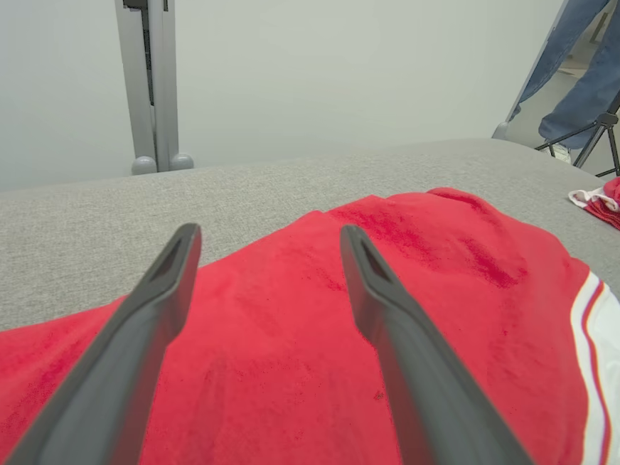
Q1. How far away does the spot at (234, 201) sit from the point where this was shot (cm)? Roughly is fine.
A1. 28 centimeters

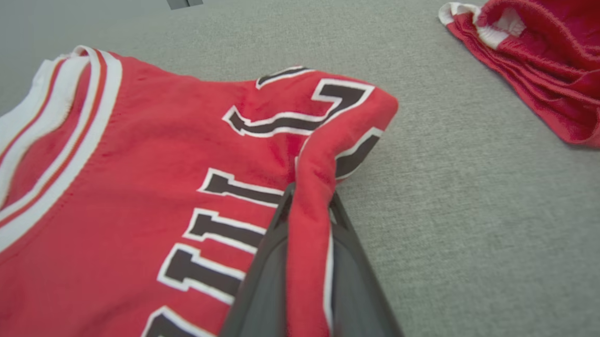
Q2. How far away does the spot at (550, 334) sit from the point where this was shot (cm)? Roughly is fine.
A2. 9 centimeters

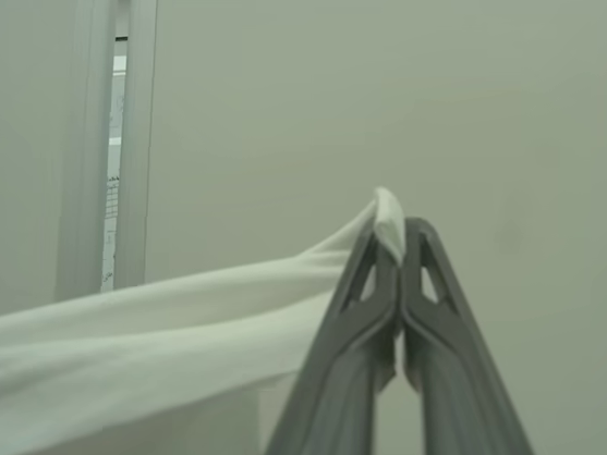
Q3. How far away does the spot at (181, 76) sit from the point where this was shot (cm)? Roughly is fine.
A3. 55 centimeters

